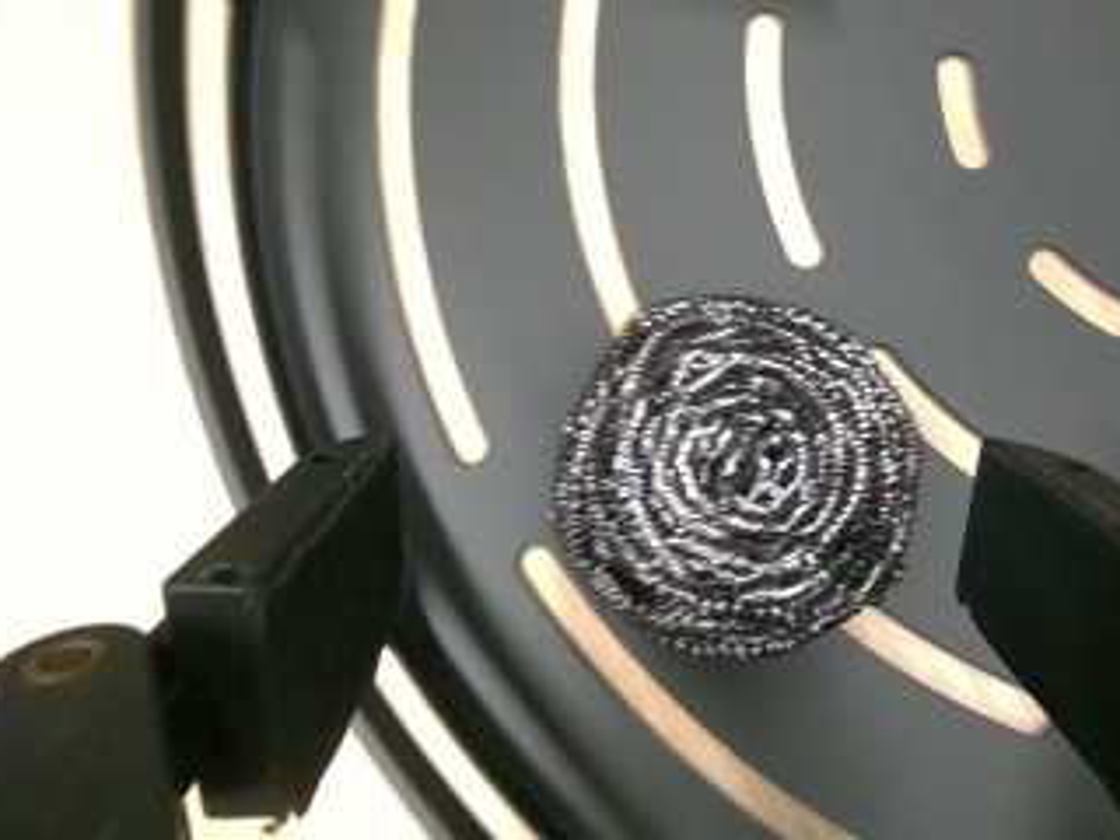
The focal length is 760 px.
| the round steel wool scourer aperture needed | 5.6 centimetres |
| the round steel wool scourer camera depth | 12.2 centimetres |
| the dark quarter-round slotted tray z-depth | 16.3 centimetres |
